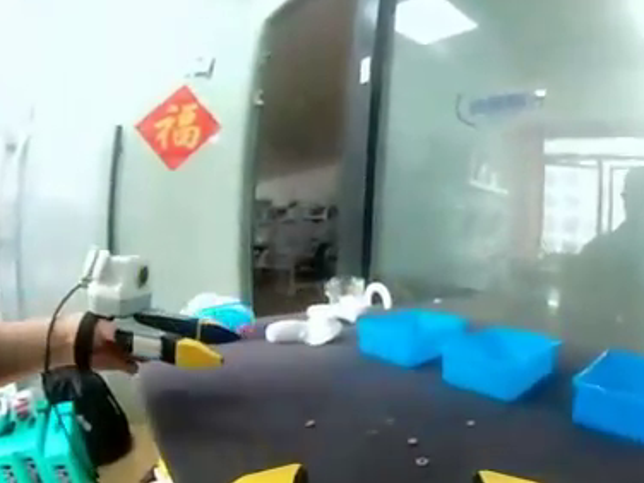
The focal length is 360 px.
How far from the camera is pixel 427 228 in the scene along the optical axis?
92.0 cm

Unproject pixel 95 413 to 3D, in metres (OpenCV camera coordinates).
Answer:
(-1.035, 0.662, 1.227)

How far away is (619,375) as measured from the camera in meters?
0.339

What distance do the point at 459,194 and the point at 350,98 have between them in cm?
51.9

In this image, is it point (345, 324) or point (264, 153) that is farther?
point (264, 153)

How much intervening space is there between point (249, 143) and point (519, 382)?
1766mm

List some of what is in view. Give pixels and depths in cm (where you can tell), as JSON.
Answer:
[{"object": "red wall hanging", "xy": [178, 125], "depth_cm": 169.1}, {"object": "bins", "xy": [500, 360]}]

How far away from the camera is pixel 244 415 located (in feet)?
1.171

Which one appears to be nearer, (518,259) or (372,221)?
(518,259)

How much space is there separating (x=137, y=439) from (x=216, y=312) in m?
1.289

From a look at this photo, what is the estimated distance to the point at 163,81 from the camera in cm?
162.9

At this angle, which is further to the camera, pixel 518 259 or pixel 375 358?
pixel 518 259

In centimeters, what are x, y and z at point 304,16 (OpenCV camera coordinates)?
(-15.1, -113.6, 158.0)

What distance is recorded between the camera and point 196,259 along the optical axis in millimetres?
1768

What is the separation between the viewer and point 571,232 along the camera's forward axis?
595 mm

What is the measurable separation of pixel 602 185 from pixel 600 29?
362 millimetres

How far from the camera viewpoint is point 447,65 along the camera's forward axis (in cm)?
85.8

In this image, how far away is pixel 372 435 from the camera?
12.19 inches
